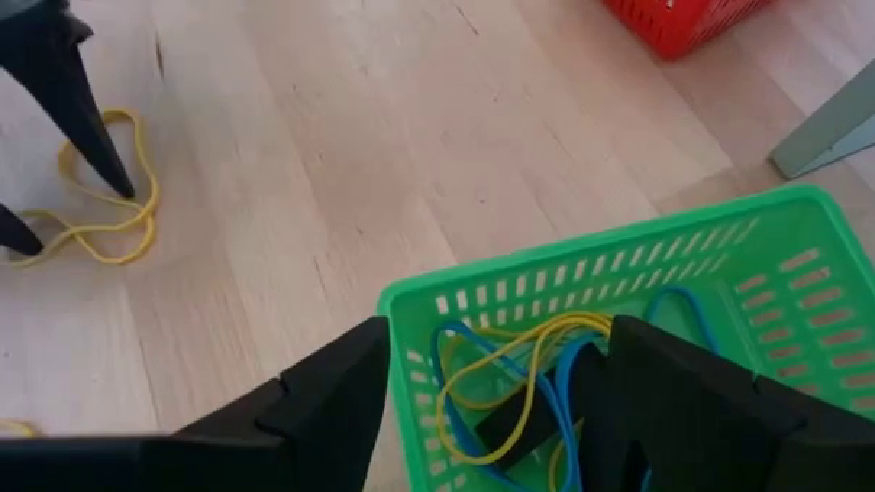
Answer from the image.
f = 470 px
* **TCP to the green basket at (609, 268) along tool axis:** 6 cm
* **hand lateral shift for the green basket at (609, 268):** 4 cm right
